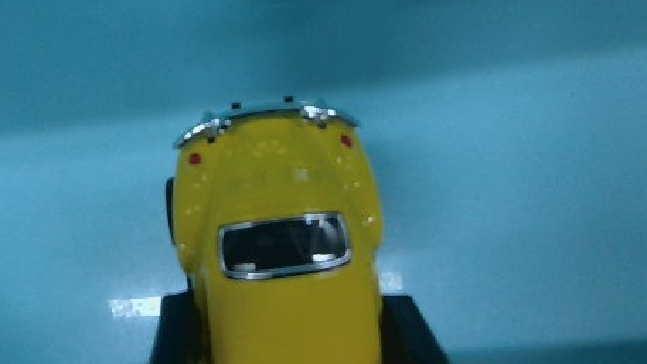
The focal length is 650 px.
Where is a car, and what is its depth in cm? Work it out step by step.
Location: (272, 194)
Opposite edges: (188, 274), (374, 263)
Span in pixels = √((374 - 188)² + (274 - 263)²) = 186 px
Physical span ≈ 3.8 cm
Distance = focal length · physical span / span in pixels = 650 · 3.8 / 186 = 13.3 cm
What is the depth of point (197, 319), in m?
0.135
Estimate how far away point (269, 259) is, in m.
0.124
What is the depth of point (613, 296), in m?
0.199
